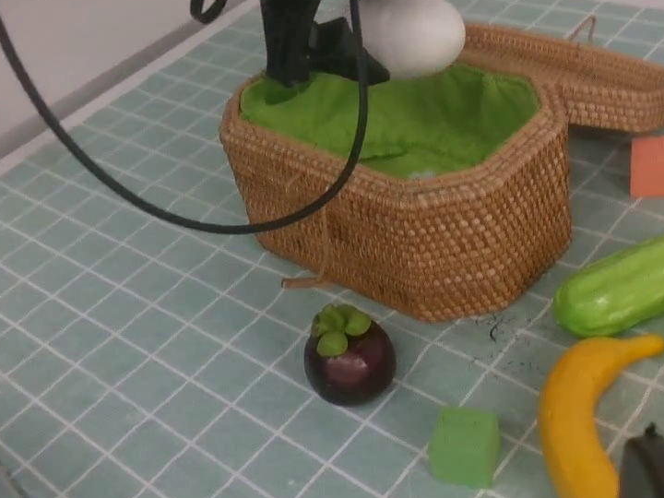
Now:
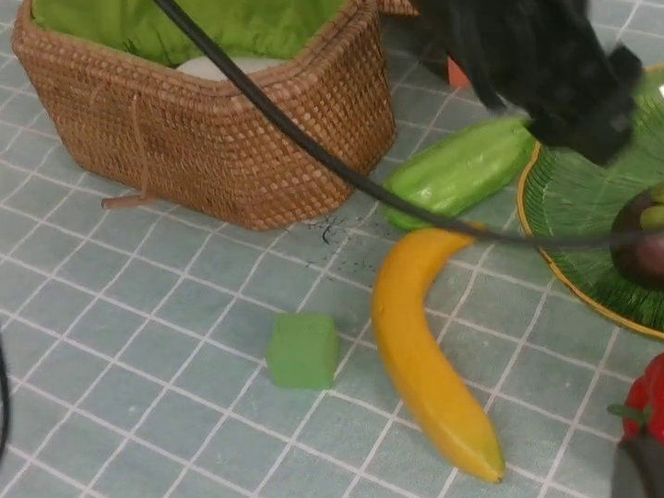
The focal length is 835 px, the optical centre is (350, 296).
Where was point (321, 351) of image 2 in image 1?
[483, 450]
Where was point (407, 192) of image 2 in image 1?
[582, 299]
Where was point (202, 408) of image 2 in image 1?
[358, 490]
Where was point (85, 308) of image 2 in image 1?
[255, 379]
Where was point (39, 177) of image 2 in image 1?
[224, 253]
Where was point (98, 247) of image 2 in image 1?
[272, 323]
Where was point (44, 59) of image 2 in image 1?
[247, 149]
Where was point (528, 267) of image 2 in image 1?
out of view
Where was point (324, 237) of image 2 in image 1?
[491, 334]
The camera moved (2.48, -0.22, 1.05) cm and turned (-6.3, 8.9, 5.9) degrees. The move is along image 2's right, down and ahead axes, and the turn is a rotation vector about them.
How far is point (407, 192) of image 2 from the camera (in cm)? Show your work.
In image 1: (582, 299)
Lens distortion: small
Without the rotation = (582, 299) rotated by (6.3, -8.9, -5.9) degrees = (443, 191)
Parallax in x = 443 − 407 = 36 px
Pixels from centre = 443 − 350 = 93 px
Depth = (focal length × move right − pixels from centre × move ahead) ÷ parallax = (835 × 2.48 − 93 × 1.05) ÷ 36 = (2070.8 − 97.65) ÷ 36 = 1973.15 ÷ 36 = 54.8 cm
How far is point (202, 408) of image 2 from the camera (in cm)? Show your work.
In image 1: (358, 490)
Lens distortion: small
Without the rotation = (358, 490) rotated by (6.3, -8.9, -5.9) degrees = (244, 401)
Parallax in x = 244 − 202 = 42 px
Pixels from centre = 244 − 350 = -106 px
Depth = (focal length × move right − pixels from centre × move ahead) ÷ parallax = (835 × 2.48 − (-106) × 1.05) ÷ 42 = (2070.8 − (-111.3)) ÷ 42 = 2182.1 ÷ 42 = 52.0 cm
